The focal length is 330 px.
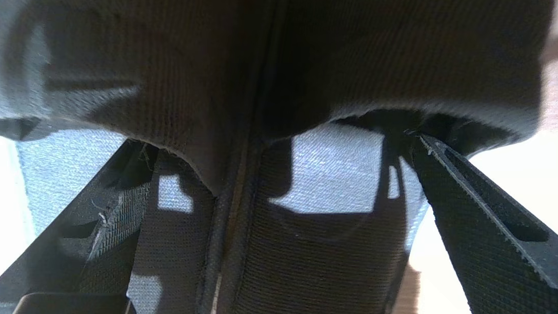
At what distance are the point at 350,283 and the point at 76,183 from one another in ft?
0.29

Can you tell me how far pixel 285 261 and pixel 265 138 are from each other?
3.9cm

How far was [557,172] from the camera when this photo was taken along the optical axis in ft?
0.56

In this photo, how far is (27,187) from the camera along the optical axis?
0.09 m

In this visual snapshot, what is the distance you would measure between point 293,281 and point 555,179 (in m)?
0.15

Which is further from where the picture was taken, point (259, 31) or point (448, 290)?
point (448, 290)

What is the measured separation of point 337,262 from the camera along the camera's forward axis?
10.5 cm

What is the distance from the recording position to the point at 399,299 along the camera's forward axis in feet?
0.39

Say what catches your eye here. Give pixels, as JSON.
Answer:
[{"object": "dark toe band", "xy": [163, 41]}]

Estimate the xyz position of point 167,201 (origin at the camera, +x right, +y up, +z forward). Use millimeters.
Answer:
(-32, -12, 92)

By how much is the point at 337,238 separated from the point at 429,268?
39 millimetres

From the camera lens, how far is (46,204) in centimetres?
9.3

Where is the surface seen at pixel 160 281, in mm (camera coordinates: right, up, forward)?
(-36, -38, 100)

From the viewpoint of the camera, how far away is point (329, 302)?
0.10 metres

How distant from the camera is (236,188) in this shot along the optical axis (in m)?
0.10

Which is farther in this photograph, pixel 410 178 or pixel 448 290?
pixel 448 290

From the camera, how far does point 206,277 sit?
103 millimetres

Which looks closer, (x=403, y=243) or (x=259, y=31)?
(x=259, y=31)
